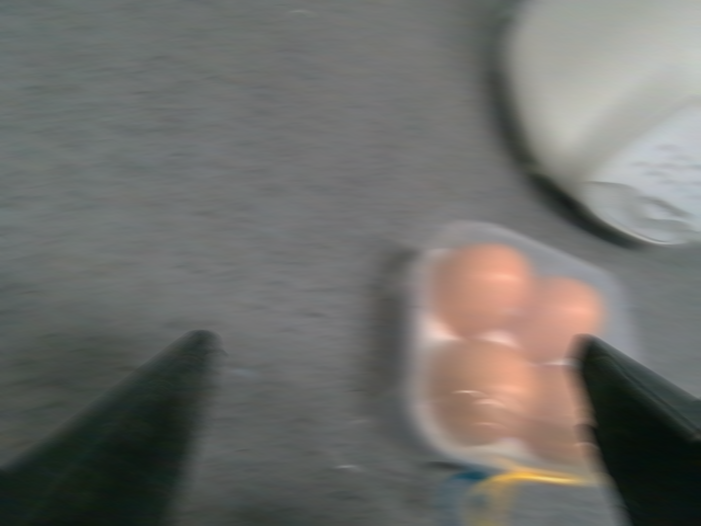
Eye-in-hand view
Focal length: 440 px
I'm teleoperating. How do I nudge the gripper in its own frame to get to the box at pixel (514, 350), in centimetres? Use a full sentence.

The arm brings its fingertips to the box at pixel (514, 350) by translating the gripper 5.5 cm to the right, 4.8 cm down and 5.5 cm forward.

